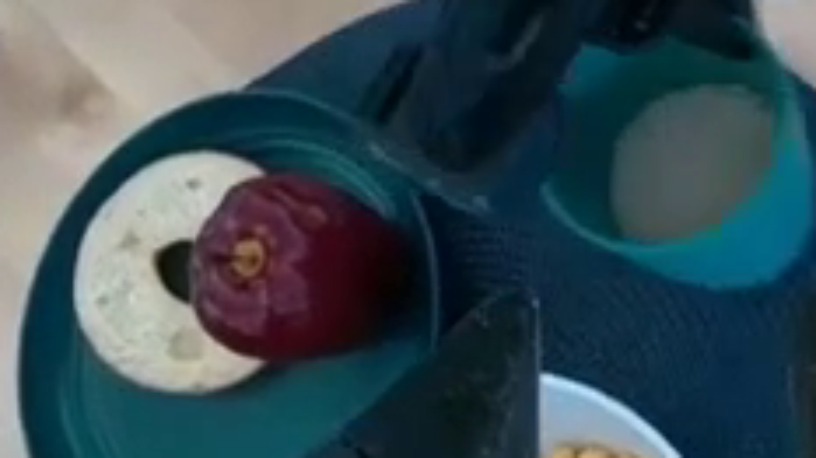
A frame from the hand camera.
To swap the places of the red fruit located at x=299, y=263 and the cup, which way in the image must the cup move, left or right?
left
If tape were laid horizontally from the left edge of the picture, which would it reach only using more tape, the cup or the red fruit located at x=299, y=263?
the cup
Turned upside down by a half turn, would the image show the teal plate located at x=152, y=456 in its right half?
yes
